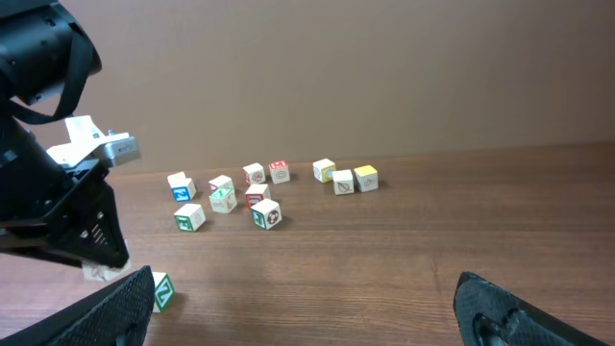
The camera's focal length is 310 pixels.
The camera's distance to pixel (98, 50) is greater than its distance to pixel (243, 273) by 0.23 meters.
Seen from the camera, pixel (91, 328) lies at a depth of 0.07 meters.
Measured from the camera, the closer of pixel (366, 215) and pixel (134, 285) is pixel (134, 285).
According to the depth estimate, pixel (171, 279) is 0.38 meters from the camera.
